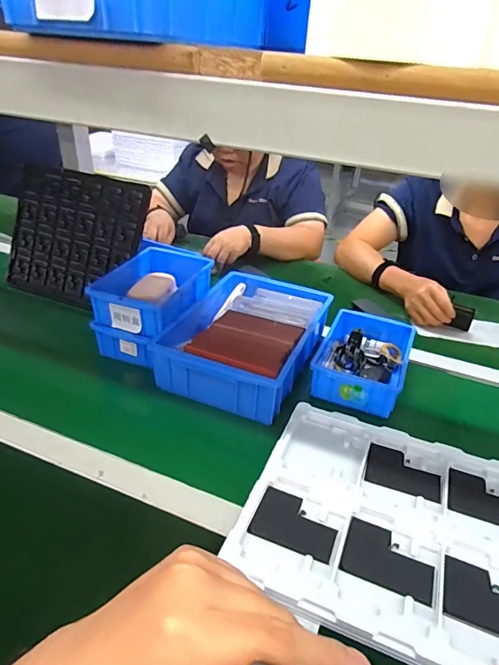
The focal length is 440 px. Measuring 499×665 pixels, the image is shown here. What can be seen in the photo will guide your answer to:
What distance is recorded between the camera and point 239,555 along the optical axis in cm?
43.1

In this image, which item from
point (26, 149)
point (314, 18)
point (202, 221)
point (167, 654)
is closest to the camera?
point (167, 654)

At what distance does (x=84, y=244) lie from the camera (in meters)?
0.866

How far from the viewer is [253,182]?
1.227 metres

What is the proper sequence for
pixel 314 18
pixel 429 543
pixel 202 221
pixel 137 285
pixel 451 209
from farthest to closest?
pixel 202 221 → pixel 451 209 → pixel 137 285 → pixel 429 543 → pixel 314 18

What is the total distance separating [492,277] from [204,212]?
76.8 cm

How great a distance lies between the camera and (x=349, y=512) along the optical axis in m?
0.489

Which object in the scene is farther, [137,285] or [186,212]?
[186,212]

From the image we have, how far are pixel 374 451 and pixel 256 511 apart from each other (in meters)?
0.188

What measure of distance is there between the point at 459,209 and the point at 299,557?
0.901 m

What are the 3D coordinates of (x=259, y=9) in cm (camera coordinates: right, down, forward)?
(0.9, -27.6, 39.6)

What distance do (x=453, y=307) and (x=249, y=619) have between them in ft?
2.630

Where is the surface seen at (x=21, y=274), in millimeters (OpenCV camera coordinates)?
(-475, -118, 934)

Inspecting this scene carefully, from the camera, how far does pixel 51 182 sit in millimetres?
897

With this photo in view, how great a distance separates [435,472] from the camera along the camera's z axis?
55.4 centimetres

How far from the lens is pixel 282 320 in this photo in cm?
73.3

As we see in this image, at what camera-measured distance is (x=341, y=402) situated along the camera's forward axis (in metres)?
0.655

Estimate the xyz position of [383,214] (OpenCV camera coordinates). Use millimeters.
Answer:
(326, -284, 1088)

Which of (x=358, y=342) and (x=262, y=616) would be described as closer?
(x=262, y=616)

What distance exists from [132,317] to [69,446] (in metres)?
0.212

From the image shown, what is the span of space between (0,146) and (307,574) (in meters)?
1.649

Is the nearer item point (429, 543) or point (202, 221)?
point (429, 543)

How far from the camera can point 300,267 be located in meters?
1.063
